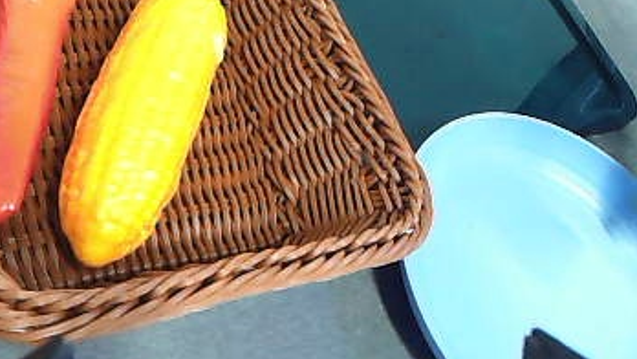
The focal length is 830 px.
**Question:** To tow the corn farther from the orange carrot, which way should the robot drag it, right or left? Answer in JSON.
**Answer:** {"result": "right"}

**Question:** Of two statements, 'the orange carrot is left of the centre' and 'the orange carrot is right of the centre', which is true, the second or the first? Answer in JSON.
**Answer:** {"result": "the first"}

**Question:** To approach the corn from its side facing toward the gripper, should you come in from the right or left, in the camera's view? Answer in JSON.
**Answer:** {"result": "right"}

